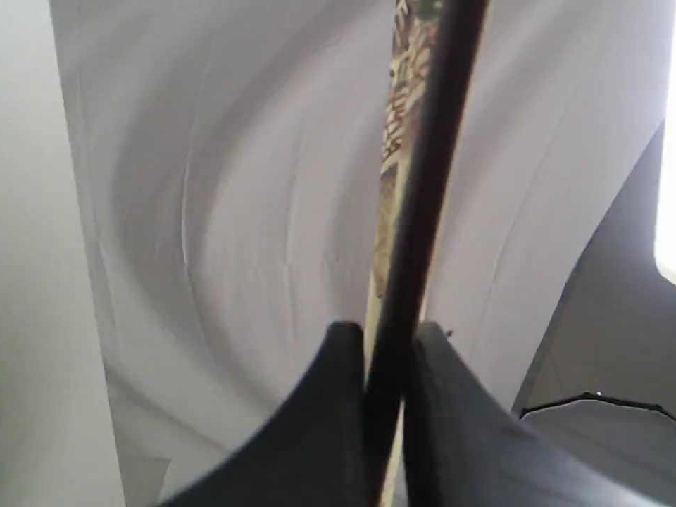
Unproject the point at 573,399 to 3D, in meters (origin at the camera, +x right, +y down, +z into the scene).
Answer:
(0.937, 0.580, 2.526)

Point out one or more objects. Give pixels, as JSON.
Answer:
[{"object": "rib", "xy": [415, 212]}]

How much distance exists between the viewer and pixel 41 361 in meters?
0.465

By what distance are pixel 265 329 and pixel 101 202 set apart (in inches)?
20.55

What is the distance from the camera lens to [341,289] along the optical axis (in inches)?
65.08

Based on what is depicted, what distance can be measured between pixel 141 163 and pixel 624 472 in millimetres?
1902

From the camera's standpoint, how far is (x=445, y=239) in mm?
1521

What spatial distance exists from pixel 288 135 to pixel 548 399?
5.484 feet

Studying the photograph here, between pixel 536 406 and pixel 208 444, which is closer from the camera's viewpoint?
pixel 208 444

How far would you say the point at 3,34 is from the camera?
1.164ft

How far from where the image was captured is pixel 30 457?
47.5 cm

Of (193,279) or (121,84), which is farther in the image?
(193,279)

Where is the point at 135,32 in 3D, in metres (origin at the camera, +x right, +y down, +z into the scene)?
(-0.403, -0.441, 1.273)

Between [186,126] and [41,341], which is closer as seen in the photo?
[41,341]

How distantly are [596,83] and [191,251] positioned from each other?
0.995 meters

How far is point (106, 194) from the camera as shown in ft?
4.851

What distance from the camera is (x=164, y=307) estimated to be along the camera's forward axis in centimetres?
164.5

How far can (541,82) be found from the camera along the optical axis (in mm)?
1295
